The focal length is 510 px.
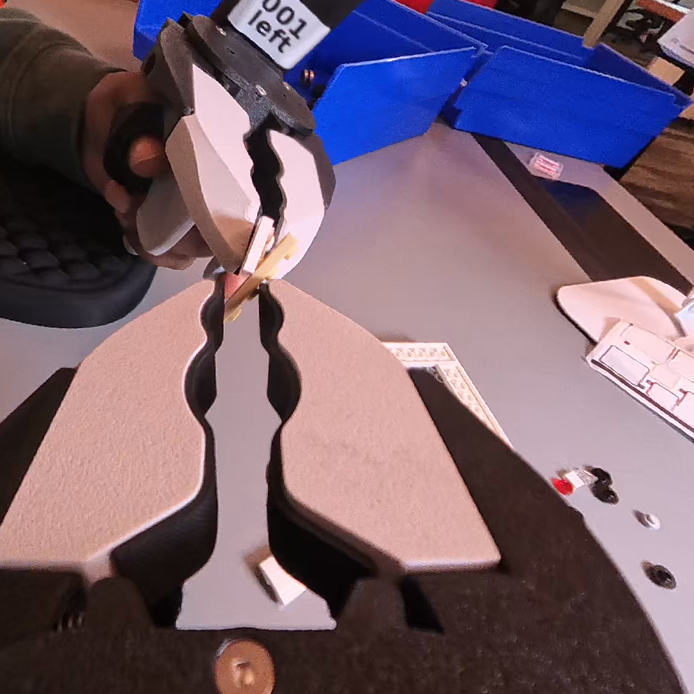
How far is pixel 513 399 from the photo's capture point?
342 mm

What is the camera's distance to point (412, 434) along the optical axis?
0.086 metres

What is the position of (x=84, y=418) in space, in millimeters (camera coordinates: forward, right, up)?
(78, -44, -12)

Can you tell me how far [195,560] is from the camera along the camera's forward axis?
7.5 cm

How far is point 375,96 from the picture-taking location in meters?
0.427

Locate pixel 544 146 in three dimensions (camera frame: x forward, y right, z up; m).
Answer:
(0.715, 0.244, 0.265)

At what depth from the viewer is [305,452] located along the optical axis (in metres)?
0.079

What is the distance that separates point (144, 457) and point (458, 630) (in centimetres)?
4.6

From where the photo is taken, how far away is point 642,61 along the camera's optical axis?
495.9 cm

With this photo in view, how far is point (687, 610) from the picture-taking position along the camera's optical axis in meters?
0.285

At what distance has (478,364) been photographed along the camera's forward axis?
0.352 metres

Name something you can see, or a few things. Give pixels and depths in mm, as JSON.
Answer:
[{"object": "grey table", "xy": [457, 237], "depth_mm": 464}]

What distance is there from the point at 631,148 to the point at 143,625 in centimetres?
84.2
